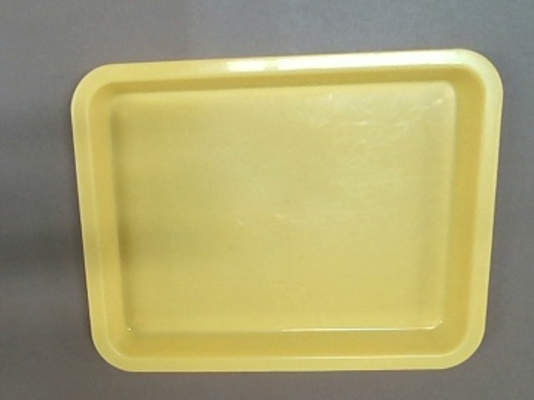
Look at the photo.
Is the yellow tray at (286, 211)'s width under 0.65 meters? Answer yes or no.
Yes.

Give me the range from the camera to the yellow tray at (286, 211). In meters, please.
0.493 meters.

